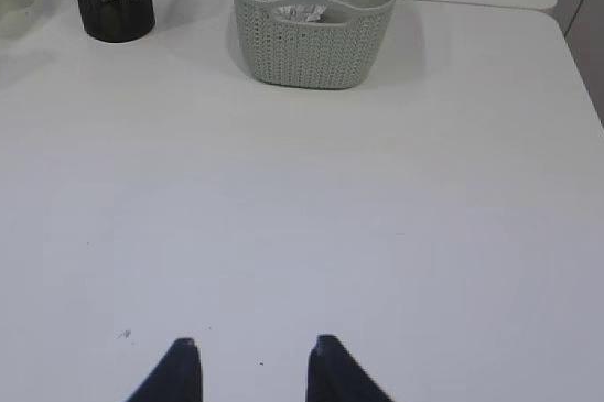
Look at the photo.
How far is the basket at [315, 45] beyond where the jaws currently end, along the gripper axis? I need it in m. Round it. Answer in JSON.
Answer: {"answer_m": 0.42}
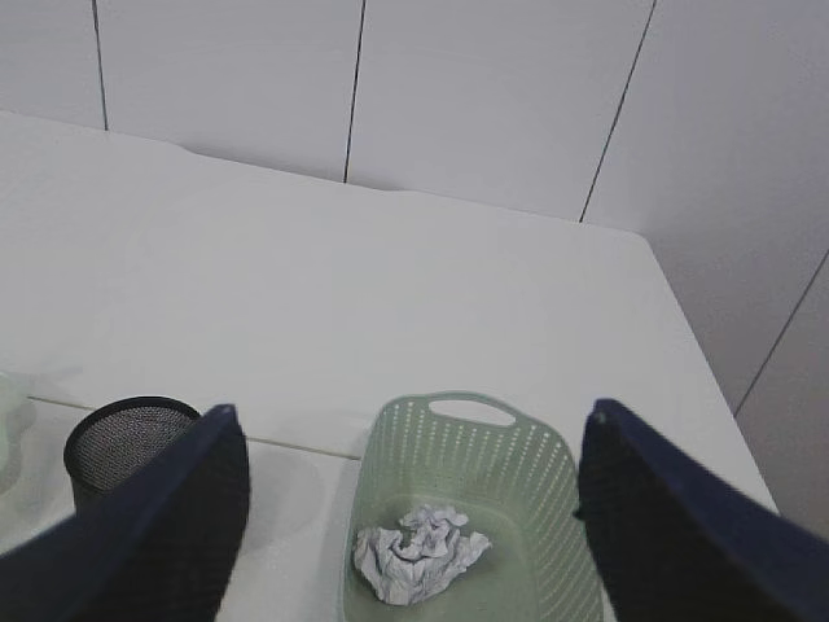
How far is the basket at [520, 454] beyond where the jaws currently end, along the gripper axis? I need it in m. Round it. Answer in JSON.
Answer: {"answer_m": 0.30}
